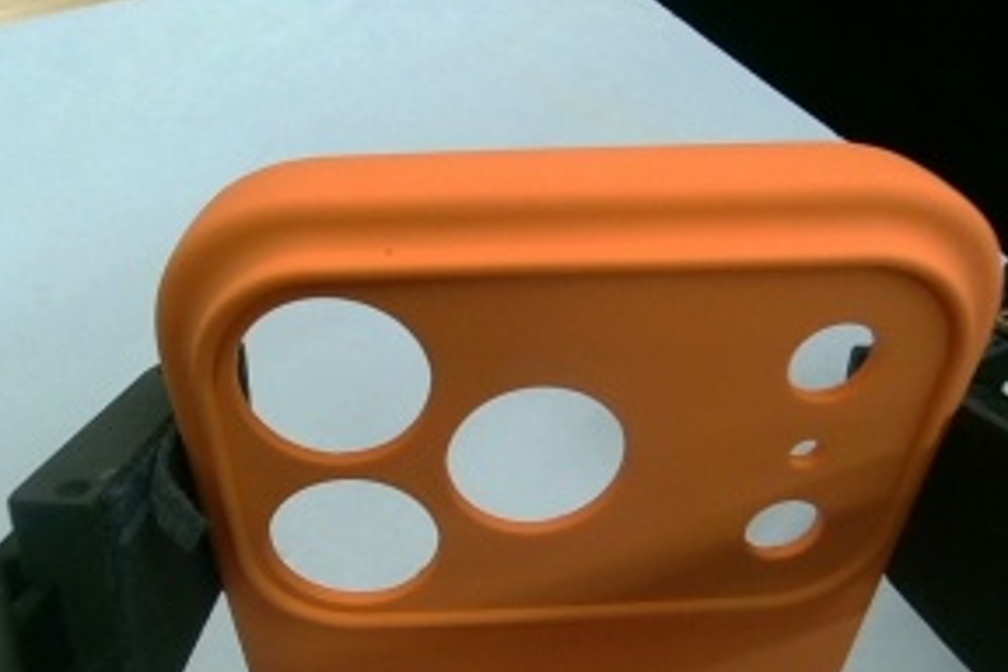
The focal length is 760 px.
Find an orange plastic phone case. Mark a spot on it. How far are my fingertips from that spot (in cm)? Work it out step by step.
Where the fingertips would meet: pixel (533, 391), depth ≈ 11.2 cm
Orange plastic phone case: pixel (603, 656), depth ≈ 9.1 cm
Ahead = object depth - fingertip depth = 9.1 - 11.2 = -2.1 cm
Right of the fingertips ≈ 0.7 cm
Down from the fingertips ≈ 3.1 cm
Distance = √(ahead² + right² + down²) = √((-2.1)² + 0.7² + 3.1²) = 3.8 cm
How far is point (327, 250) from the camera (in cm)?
6.5
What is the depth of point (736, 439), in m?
0.076
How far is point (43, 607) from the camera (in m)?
0.066
